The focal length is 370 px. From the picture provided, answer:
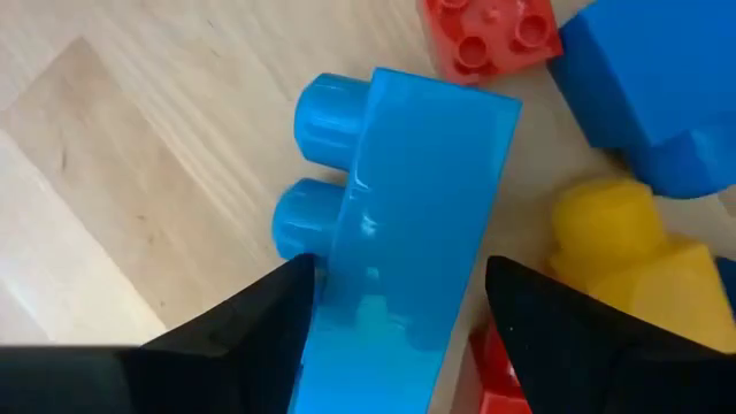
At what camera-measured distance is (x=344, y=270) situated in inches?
4.00

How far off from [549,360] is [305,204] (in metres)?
0.07

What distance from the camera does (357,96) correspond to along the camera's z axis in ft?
0.33

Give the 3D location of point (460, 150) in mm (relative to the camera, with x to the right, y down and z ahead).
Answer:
(23, -15, 94)

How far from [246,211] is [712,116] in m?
0.14

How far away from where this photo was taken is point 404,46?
124mm

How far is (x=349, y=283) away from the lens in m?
0.10

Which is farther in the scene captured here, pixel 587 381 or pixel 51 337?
pixel 51 337

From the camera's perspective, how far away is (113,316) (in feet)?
0.50

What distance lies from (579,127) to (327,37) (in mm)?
89

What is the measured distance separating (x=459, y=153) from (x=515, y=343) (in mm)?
48

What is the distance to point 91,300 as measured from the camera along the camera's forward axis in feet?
0.50

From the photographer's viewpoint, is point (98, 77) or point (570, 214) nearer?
point (570, 214)

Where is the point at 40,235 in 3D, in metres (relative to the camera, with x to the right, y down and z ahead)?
(-0.134, 0.010, 0.149)

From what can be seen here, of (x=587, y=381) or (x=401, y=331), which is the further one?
(x=401, y=331)

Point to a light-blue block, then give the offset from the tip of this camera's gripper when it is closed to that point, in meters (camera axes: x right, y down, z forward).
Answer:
[403,219], offset (-0.002, -0.017, -0.011)

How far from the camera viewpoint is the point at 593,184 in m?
0.11

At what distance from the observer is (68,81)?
0.451 ft
